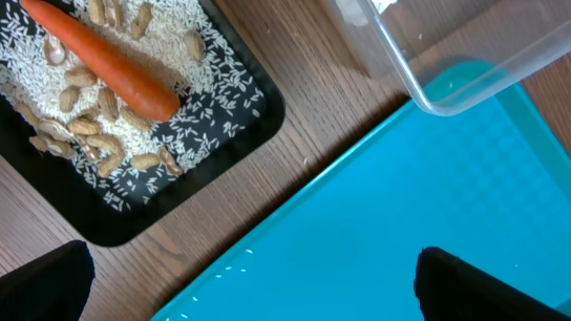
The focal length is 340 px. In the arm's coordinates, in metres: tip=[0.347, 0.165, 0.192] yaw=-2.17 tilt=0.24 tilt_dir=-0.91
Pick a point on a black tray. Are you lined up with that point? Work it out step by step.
Black tray: pixel (108, 227)
Spot straight below the gripper: (236, 126)
Offset right in the image: about -0.107 m
Offset up in the image: about -0.083 m
Image right, in the arm's axes = (cos(yaw), sin(yaw)) = (cos(-2.17), sin(-2.17)) = (-0.564, -0.826)
Image up, in the arm's axes = (-sin(yaw), cos(yaw)) = (0.826, -0.564)
Move = offset right * image right + offset up * image up = -0.107 * (-0.564, -0.826) + (-0.083) * (0.826, -0.564) = (-0.008, 0.135) m
New position = tip + move = (0.347, 0.165) + (-0.008, 0.135) = (0.339, 0.300) m
Distance to move = sqrt((-0.008)^2 + 0.135^2) = 0.135 m
Lined up (within 0.02 m)? 0.135 >= 0.02, so no
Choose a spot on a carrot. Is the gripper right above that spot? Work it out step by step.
Carrot: pixel (150, 98)
Spot straight below the gripper: (236, 126)
Offset right in the image: about -0.063 m
Offset up in the image: about 0.027 m
Image right, in the arm's axes = (cos(yaw), sin(yaw)) = (cos(-2.17), sin(-2.17)) = (-0.564, -0.826)
Image up, in the arm's axes = (-sin(yaw), cos(yaw)) = (0.826, -0.564)
Move = offset right * image right + offset up * image up = -0.063 * (-0.564, -0.826) + 0.027 * (0.826, -0.564) = (0.058, 0.037) m
New position = tip + move = (0.347, 0.165) + (0.058, 0.037) = (0.405, 0.202) m
Distance to move = sqrt(0.058^2 + 0.037^2) = 0.069 m
Lined up (within 0.02 m)? 0.069 >= 0.02, so no
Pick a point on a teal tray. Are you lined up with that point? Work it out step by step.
Teal tray: pixel (462, 184)
Spot straight below the gripper: (236, 126)
Offset right in the image: about 0.207 m
Offset up in the image: about -0.053 m
Image right, in the arm's axes = (cos(yaw), sin(yaw)) = (cos(-2.17), sin(-2.17)) = (-0.564, -0.826)
Image up, in the arm's axes = (-sin(yaw), cos(yaw)) = (0.826, -0.564)
Move = offset right * image right + offset up * image up = 0.207 * (-0.564, -0.826) + (-0.053) * (0.826, -0.564) = (-0.161, -0.141) m
New position = tip + move = (0.347, 0.165) + (-0.161, -0.141) = (0.186, 0.024) m
Distance to move = sqrt((-0.161)^2 + (-0.141)^2) = 0.214 m
Lined up (within 0.02 m)? 0.214 >= 0.02, so no
